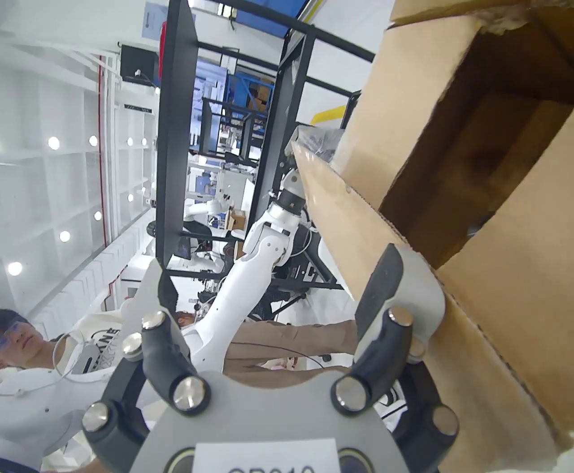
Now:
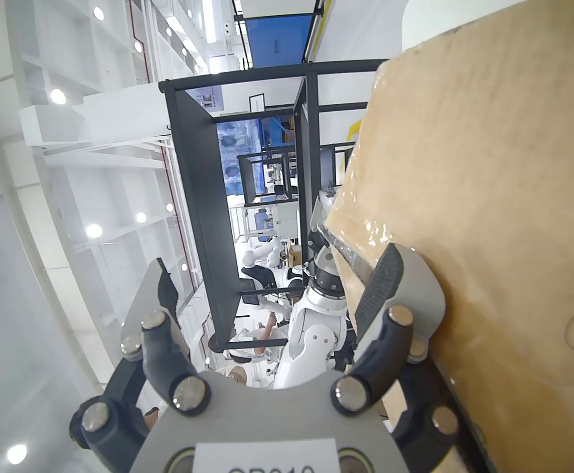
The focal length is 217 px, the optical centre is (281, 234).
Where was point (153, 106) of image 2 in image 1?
[106, 16]
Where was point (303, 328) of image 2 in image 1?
[259, 239]
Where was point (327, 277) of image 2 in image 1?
[289, 196]
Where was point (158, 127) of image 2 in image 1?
[104, 41]
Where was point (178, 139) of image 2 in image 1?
[168, 45]
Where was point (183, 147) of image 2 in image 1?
[171, 54]
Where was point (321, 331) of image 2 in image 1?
[274, 240]
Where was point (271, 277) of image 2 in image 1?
[209, 235]
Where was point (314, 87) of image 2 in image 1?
[309, 50]
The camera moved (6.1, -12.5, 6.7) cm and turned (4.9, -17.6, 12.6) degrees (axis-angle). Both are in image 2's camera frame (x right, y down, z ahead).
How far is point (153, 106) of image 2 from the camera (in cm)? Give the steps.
Same point in image 1: (106, 16)
Lens distortion: too large to triangulate
Estimated depth ≈ 306.0 cm
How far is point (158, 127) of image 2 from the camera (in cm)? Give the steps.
Same point in image 1: (104, 41)
Lens distortion: too large to triangulate
Estimated depth ≈ 318.6 cm
